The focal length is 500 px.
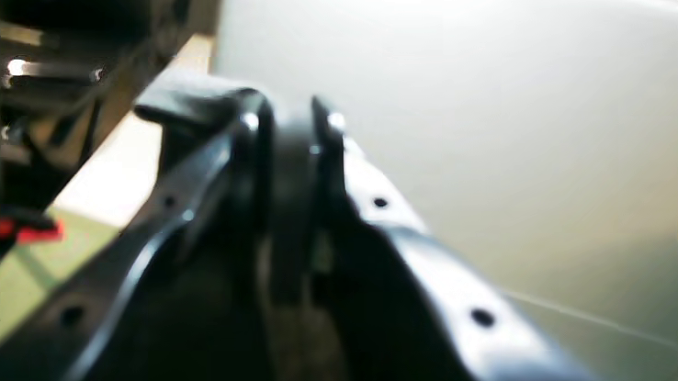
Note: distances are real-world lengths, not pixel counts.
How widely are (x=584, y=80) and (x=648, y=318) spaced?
0.345 m

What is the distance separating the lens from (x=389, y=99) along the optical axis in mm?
479

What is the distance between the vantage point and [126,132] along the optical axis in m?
0.861

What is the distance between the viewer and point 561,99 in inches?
19.17

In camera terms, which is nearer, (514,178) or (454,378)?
(454,378)

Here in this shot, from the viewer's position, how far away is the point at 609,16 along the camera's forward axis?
0.442 meters

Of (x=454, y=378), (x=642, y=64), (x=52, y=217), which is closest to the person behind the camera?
(x=454, y=378)

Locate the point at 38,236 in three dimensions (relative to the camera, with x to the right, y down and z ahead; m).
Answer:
(-0.393, 0.061, 0.612)

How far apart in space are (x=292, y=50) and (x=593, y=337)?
52.2cm

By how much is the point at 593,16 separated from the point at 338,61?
21.7 cm

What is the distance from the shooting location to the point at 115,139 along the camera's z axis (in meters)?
0.837

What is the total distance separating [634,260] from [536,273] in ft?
0.343

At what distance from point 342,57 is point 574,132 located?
0.779 ft

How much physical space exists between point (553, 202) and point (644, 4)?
20.8cm

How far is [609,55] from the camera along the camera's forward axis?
18.23 inches

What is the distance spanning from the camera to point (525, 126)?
50.3 centimetres

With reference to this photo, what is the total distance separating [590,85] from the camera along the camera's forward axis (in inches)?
18.86

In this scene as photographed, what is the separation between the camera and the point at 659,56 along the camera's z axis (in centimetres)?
46.4

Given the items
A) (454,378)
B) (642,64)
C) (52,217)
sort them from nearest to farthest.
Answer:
(454,378)
(642,64)
(52,217)

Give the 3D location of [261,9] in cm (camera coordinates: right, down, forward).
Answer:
(-6.9, -16.0, 42.6)

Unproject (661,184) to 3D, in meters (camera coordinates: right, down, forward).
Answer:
(0.321, -0.007, 0.547)
